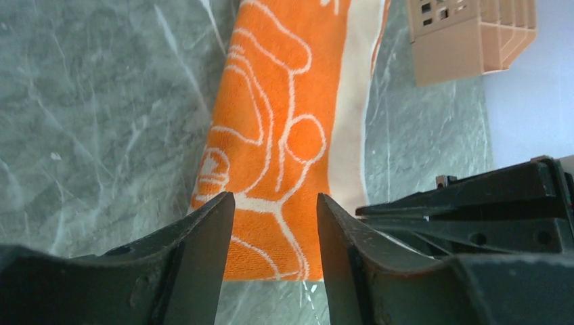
Q1. How far does the surface at 479,81 lie from the point of view of this shot?
A1. The depth is 0.609 m.

Q2. How far does the surface at 473,251 lie from the point of view of this shot?
A2. The depth is 0.213 m.

Q3. How far does the surface at 300,166 lie from the point of view of this shot?
A3. The depth is 0.260 m.

